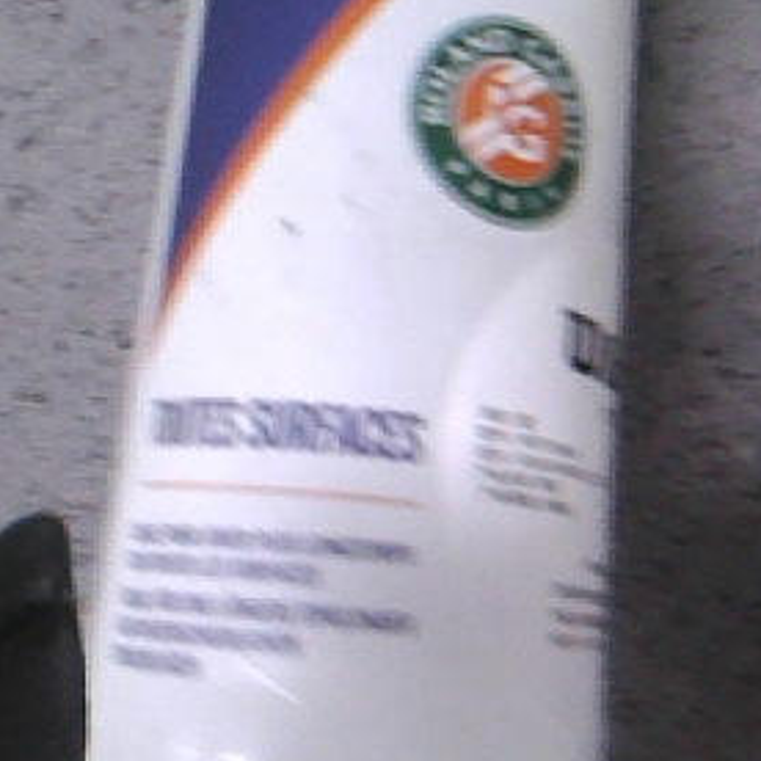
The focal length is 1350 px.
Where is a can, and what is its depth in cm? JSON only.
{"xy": [348, 638], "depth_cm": 16.7}
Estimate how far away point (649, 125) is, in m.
0.257
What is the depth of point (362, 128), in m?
0.185
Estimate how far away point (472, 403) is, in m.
0.178
